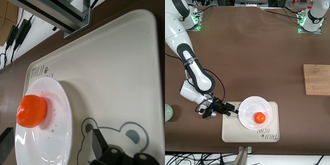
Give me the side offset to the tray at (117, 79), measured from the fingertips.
right: 92 mm
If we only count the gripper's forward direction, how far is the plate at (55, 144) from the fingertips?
92 mm
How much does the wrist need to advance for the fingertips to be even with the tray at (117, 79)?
40 mm
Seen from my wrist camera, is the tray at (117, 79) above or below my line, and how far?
up: 61 mm
